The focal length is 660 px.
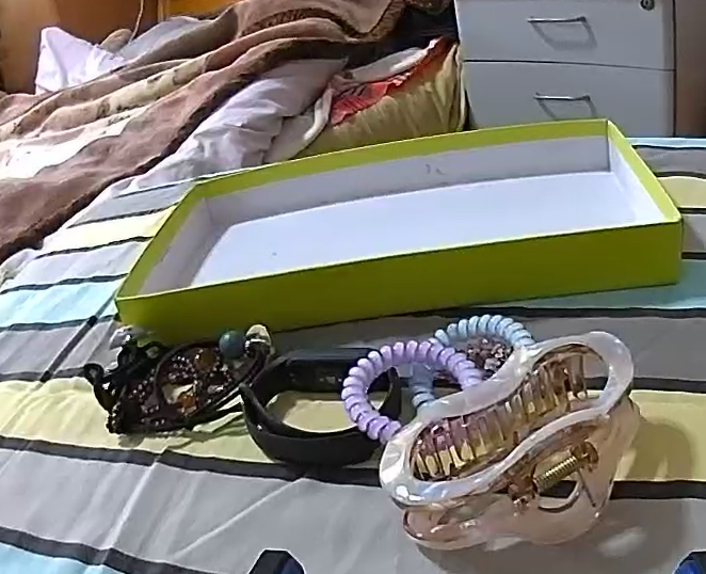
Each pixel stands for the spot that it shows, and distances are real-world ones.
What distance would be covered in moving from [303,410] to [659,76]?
907 millimetres

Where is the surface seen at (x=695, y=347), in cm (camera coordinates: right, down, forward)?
(13.9, 2.2, 24.1)

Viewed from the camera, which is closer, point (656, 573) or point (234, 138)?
point (656, 573)

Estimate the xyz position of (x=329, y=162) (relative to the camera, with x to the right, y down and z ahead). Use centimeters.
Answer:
(-1.7, -8.2, 42.9)

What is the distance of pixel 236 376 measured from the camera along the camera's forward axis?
0.295m

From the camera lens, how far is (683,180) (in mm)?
373

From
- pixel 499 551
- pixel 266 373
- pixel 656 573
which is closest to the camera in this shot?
pixel 656 573

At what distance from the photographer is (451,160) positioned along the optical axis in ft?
1.365

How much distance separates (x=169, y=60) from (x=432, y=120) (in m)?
0.685

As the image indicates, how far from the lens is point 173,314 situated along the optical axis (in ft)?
1.040

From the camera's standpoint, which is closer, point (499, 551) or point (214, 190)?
point (499, 551)

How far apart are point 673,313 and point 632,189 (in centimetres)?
10.6

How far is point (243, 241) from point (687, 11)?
0.902 m

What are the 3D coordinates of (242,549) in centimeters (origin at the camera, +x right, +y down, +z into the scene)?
(-4.0, 8.7, 21.0)

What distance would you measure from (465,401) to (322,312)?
0.121m

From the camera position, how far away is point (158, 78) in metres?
1.276

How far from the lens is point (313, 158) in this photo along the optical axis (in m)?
0.429

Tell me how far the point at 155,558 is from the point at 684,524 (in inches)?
7.16

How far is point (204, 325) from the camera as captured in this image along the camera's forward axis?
1.047 ft

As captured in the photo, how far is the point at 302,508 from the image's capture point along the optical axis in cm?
22.0

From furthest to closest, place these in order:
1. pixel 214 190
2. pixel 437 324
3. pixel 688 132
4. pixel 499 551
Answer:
pixel 688 132, pixel 214 190, pixel 437 324, pixel 499 551

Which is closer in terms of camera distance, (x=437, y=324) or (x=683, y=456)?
(x=683, y=456)

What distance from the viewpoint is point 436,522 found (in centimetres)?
18.3
